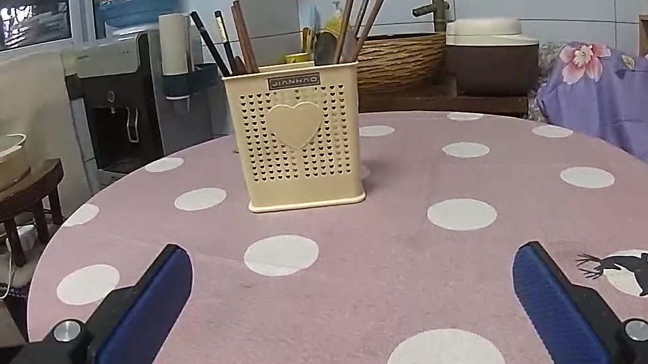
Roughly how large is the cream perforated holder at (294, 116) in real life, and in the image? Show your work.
True size ≈ 12.9 cm
Edge pixels: (237, 141), (358, 130)
Size in pixels = √((358 - 237)² + (141 - 130)²) = 121 px
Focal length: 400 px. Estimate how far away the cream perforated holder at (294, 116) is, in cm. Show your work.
Depth = focal length × true size / size in pixels = 400 × 12.9 / 121 = 42.6 cm
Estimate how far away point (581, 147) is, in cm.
52.4
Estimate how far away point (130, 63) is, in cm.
94.9
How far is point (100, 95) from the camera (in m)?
1.03
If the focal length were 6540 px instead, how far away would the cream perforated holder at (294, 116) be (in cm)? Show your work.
Depth = focal length × true size / size in pixels = 6540 × 12.9 / 121 = 697.2 cm
